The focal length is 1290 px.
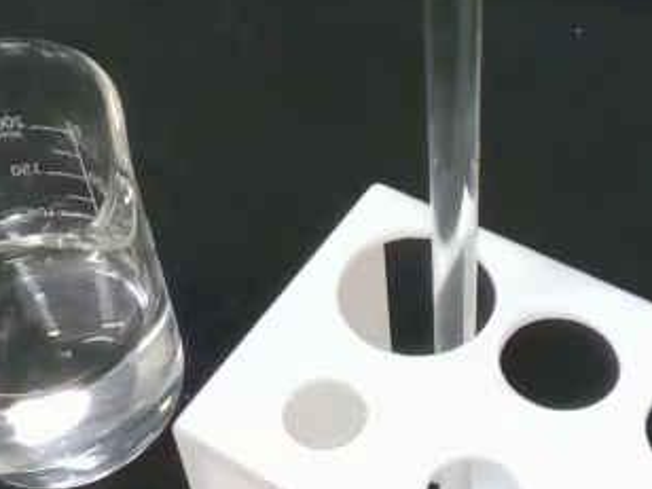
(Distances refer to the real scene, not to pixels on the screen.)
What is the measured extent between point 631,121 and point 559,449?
0.628 feet

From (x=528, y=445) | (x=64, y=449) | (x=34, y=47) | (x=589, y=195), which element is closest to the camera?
(x=528, y=445)

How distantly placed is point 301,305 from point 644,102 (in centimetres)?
19.1

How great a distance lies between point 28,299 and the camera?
286 millimetres

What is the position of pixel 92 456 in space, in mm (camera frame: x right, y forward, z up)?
(-59, 329, -53)

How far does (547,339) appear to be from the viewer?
25.9 cm

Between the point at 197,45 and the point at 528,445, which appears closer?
the point at 528,445

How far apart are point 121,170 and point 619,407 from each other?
0.111m

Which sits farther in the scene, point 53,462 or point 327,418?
point 53,462

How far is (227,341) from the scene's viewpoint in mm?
361

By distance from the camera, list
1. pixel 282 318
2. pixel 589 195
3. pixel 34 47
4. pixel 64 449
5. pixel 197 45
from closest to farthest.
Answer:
pixel 282 318, pixel 34 47, pixel 64 449, pixel 589 195, pixel 197 45

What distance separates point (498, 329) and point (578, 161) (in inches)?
6.06

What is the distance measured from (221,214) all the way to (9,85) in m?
0.098

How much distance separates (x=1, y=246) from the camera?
25.5 cm

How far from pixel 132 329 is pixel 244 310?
0.057 meters

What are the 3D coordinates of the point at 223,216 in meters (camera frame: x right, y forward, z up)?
(-0.031, 0.390, 0.008)

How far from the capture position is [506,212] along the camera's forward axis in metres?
0.383

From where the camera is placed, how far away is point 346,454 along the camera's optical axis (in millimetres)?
236

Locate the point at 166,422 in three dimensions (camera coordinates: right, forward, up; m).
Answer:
(-0.042, 0.343, -0.047)

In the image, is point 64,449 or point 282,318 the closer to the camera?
point 282,318

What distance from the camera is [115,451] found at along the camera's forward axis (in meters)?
0.332

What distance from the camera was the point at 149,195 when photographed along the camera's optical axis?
1.307 ft

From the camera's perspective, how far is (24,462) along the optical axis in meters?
0.327
